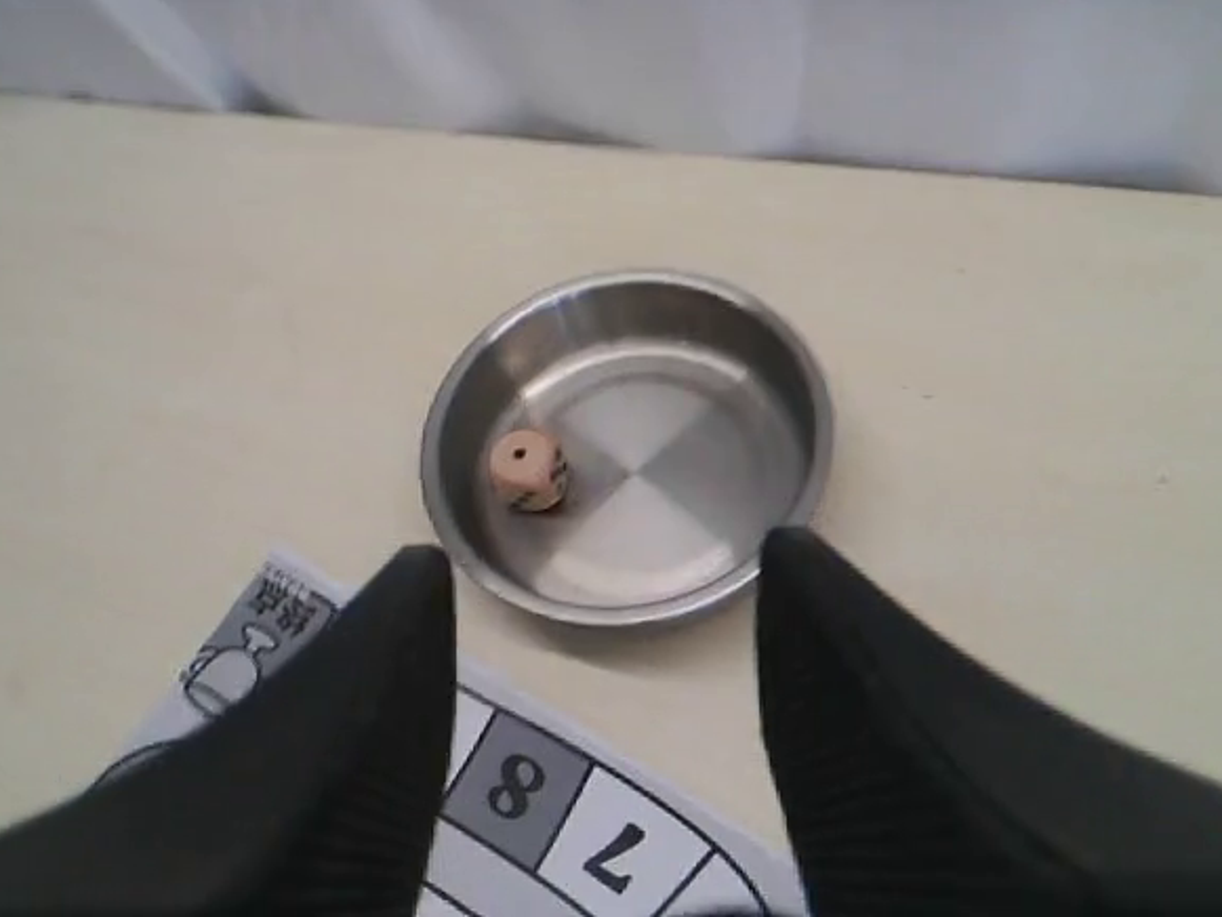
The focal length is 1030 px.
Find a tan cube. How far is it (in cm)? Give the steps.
Position in the image: (524, 467)
Opposite edges: (527, 430), (527, 512)
Size in the image = 512 - 430 = 82 px
True size ≈ 3.7 cm
Depth = focal length * true size / size in the image = 1030 * 3.7 / 82 = 46.5 cm
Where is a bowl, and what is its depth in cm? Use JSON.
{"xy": [627, 289], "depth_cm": 49.7}
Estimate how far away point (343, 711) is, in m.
0.079
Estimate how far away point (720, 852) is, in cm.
38.1
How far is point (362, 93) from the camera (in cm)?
66.4
